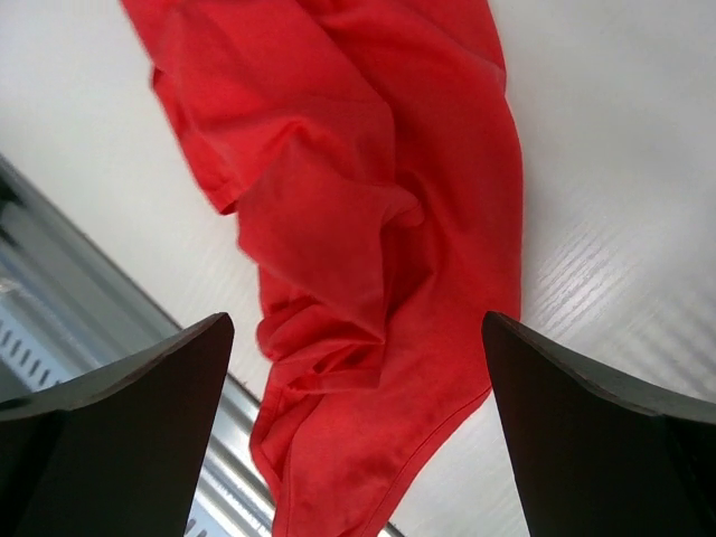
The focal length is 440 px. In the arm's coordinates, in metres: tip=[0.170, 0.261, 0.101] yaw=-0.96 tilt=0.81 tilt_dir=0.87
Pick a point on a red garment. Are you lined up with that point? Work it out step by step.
Red garment: at (347, 123)
Where the gripper would land if lowered straight down: (382, 304)
Gap right in the image ≈ -0.012 m
Gap up in the image ≈ 0.075 m
Image right, in the arm's axes = (cos(yaw), sin(yaw)) = (cos(-0.96), sin(-0.96)) = (0.574, -0.819)
Image up, in the arm's axes = (-sin(yaw), cos(yaw)) = (0.819, 0.574)
Move = gap right × image right + gap up × image up = -0.012 × (0.574, -0.819) + 0.075 × (0.819, 0.574) = (0.055, 0.053) m
Target = tip + move = (0.170, 0.261) + (0.055, 0.053) = (0.225, 0.314) m
Distance to move = √(0.055² + 0.053²) = 0.076 m
Lined up (within 0.02 m)? 0.076 ≥ 0.02, so no
